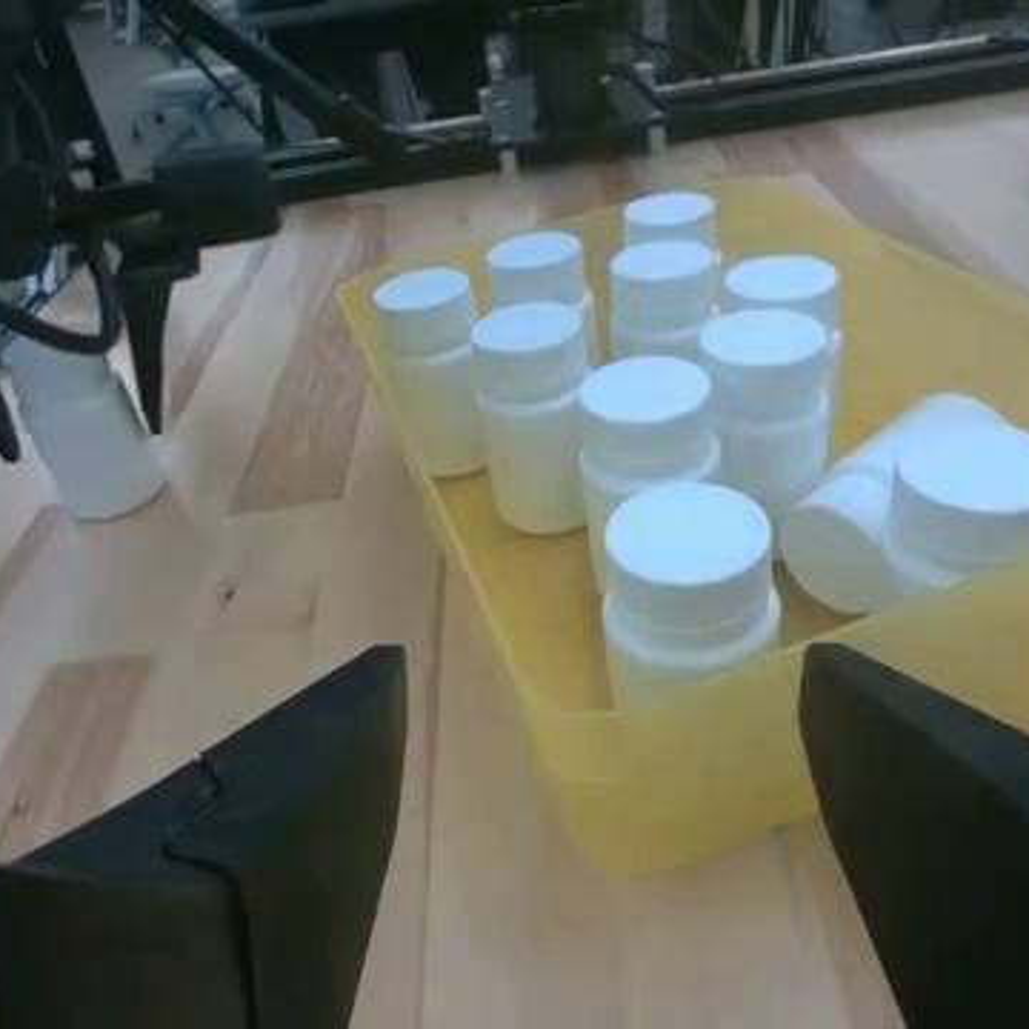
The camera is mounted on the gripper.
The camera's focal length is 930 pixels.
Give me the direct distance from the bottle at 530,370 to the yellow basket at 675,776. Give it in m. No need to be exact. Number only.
0.14
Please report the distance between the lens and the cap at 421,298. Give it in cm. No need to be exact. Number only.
33
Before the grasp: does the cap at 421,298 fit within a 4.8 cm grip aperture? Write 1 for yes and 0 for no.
1
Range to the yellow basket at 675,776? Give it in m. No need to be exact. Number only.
0.19
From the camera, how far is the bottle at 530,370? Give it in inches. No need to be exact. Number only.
11
